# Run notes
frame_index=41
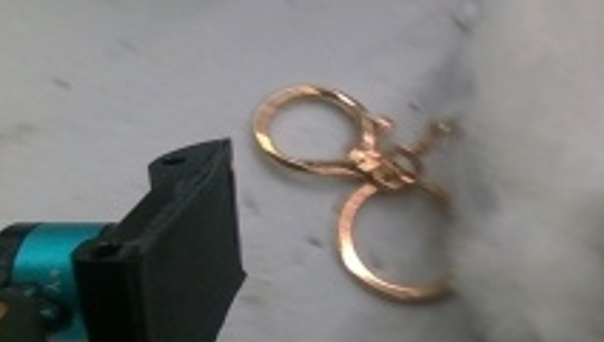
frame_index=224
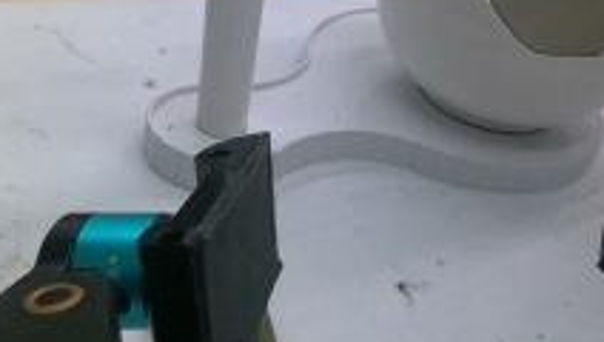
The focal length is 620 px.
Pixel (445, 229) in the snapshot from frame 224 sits 25.2 cm from the camera.
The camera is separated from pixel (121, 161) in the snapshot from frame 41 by 14.4 cm.
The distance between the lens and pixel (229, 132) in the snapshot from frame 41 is 15.1 cm.
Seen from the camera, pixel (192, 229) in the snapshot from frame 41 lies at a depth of 8.3 cm.
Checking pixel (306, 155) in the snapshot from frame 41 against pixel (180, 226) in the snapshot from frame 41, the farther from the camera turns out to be pixel (306, 155) in the snapshot from frame 41.
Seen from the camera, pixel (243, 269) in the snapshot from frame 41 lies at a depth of 13.3 cm.
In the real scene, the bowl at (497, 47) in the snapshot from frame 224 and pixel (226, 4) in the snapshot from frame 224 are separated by 10.7 cm, point to point.
